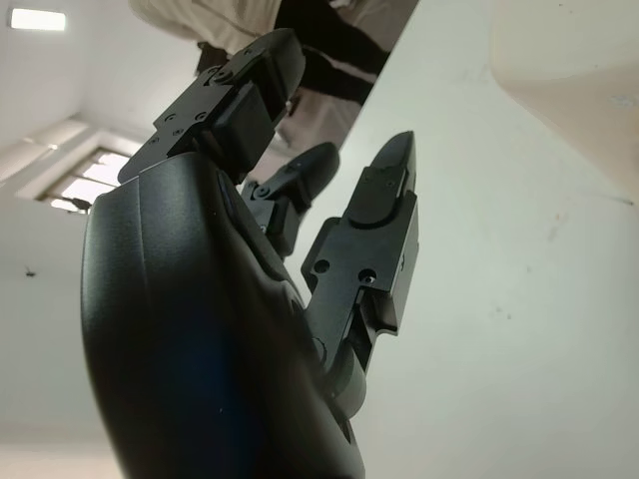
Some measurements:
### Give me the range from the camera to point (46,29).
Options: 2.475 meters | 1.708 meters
2.475 meters

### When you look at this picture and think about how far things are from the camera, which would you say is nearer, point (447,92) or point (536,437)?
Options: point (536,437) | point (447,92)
point (536,437)

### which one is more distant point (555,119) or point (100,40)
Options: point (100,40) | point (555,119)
point (100,40)

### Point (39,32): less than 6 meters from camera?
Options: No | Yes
Yes

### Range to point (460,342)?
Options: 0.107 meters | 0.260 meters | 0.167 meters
0.260 meters

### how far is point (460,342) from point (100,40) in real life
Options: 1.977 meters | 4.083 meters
4.083 meters

